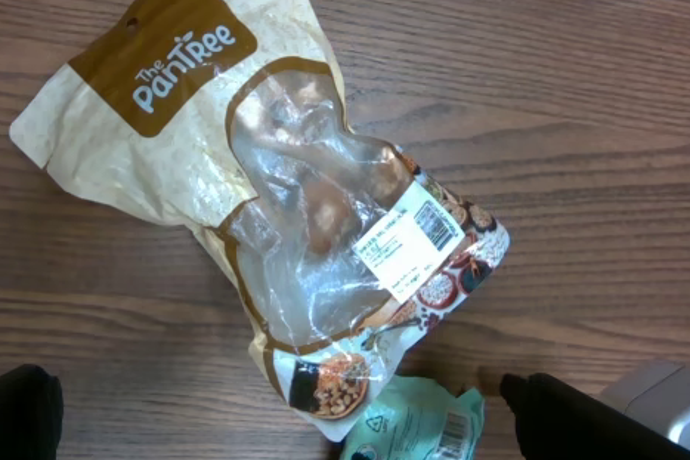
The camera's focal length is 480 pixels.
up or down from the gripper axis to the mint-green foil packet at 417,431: down
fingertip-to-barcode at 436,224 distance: 16.2 cm
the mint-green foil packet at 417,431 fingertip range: 19.3 cm
